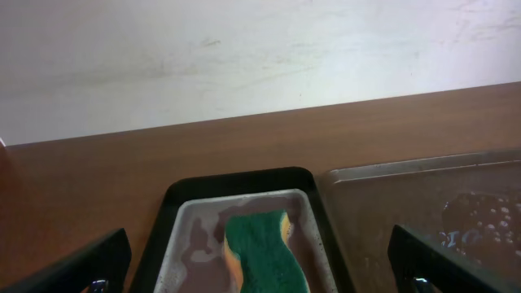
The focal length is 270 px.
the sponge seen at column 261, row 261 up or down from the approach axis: down
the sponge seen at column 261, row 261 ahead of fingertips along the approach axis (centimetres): 10.3
